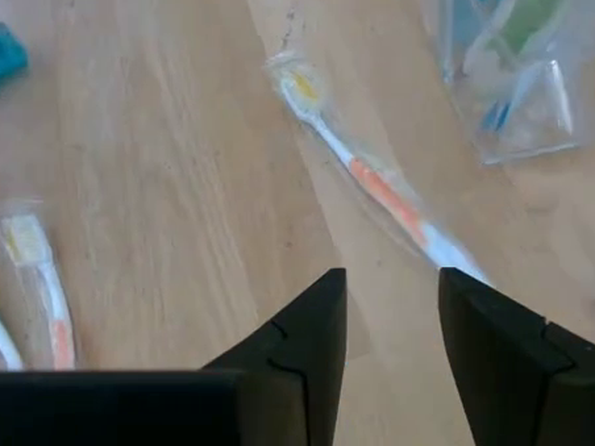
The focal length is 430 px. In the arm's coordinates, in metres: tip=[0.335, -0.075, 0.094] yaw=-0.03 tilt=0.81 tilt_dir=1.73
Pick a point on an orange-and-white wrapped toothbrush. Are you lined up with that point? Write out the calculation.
Orange-and-white wrapped toothbrush: pixel (375, 184)
Spot straight below the gripper: (414, 336)
Offset right in the image: about -0.015 m
Offset up in the image: about 0.076 m
Image right, in the arm's axes = (cos(yaw), sin(yaw)) = (cos(-0.03), sin(-0.03)) = (1.000, -0.030)
Image up, in the arm's axes = (-sin(yaw), cos(yaw)) = (0.030, 1.000)
Move = offset right * image right + offset up * image up = -0.015 * (1.000, -0.030) + 0.076 * (0.030, 1.000) = (-0.013, 0.076) m
Target = tip + move = (0.335, -0.075) + (-0.013, 0.076) = (0.322, 0.001) m
Length of the move = sqrt((-0.013)^2 + 0.076^2) = 0.077 m
Lined up (within 0.02 m)? 0.077 >= 0.02, so no
